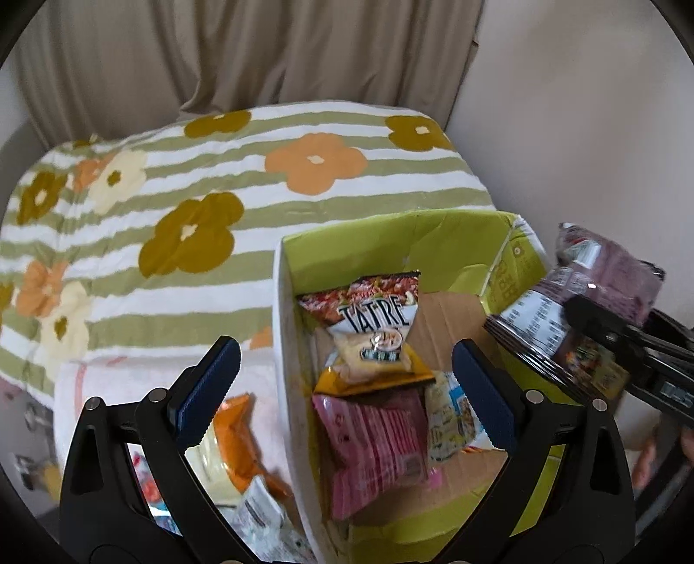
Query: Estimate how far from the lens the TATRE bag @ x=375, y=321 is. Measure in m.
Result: The TATRE bag @ x=375, y=321 sits 0.234 metres from the camera.
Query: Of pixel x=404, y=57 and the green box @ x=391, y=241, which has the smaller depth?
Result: Pixel x=404, y=57 and the green box @ x=391, y=241 differ in depth, and the closer of them is the green box @ x=391, y=241.
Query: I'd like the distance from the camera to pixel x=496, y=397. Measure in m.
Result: Pixel x=496, y=397 is at a depth of 0.068 metres.
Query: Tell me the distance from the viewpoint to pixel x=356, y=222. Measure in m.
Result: The camera is separated from pixel x=356, y=222 by 0.219 metres.
